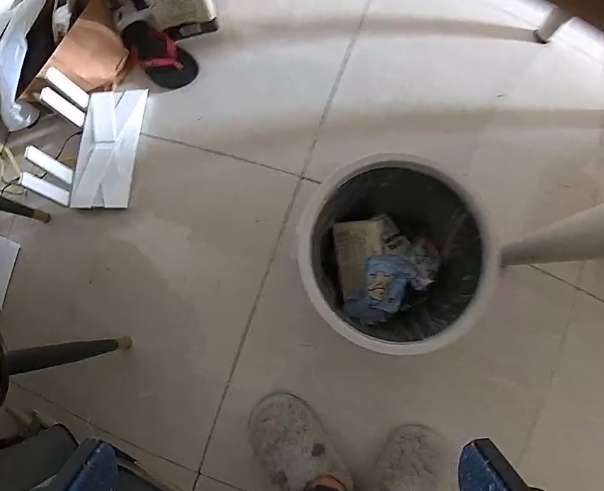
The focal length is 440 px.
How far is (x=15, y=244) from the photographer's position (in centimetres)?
81.2

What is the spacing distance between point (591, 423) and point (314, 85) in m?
0.90

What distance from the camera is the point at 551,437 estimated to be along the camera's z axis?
70.7cm

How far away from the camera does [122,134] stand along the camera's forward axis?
0.82 metres

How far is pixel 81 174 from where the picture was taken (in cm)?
80.5

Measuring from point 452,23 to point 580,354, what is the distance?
755 millimetres

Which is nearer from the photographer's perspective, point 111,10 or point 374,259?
point 374,259

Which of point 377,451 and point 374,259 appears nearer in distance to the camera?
point 374,259

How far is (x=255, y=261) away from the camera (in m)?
0.78

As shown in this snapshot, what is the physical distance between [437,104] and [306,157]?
0.948ft

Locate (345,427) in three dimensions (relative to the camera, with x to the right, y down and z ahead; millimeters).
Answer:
(81, 323, 730)

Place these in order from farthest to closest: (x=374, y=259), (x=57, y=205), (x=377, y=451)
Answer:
(x=57, y=205)
(x=377, y=451)
(x=374, y=259)

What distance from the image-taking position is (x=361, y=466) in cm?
71.6

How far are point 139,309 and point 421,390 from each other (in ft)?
1.79

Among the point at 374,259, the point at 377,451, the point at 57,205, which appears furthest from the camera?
the point at 57,205

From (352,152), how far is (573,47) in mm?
661

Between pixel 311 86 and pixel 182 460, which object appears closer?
pixel 182 460

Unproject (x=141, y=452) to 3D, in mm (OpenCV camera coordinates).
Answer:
(-314, 393, 734)

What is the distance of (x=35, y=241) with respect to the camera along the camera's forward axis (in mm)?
814

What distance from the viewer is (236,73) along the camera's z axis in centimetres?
84.9

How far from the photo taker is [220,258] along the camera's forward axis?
787mm

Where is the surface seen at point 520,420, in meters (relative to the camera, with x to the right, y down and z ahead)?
(0.430, 0.320, 0.717)

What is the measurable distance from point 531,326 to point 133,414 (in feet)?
2.59
